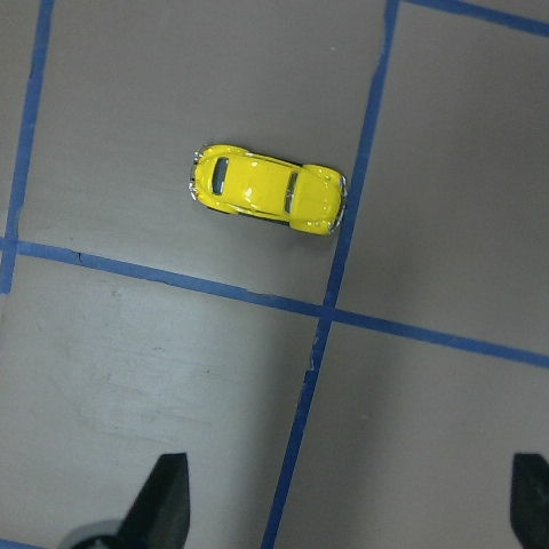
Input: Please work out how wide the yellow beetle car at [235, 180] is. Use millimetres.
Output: 43 millimetres wide.
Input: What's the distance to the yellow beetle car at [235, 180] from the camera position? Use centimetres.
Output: Depth: 36.1 centimetres.
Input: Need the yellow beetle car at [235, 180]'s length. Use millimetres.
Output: Roughly 108 millimetres.
